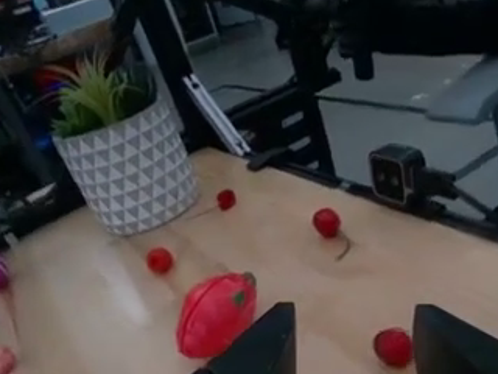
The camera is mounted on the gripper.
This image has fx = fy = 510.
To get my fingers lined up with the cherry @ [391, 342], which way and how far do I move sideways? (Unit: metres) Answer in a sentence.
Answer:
Measured left/right from the fingertips, the cherry @ [391, 342] sits 0.039 metres to the right.
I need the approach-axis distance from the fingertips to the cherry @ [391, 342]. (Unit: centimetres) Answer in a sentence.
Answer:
Ignoring sideways offset, the cherry @ [391, 342] is ahead of the fingertips along the gripper's pointing direction by 17.3 centimetres.
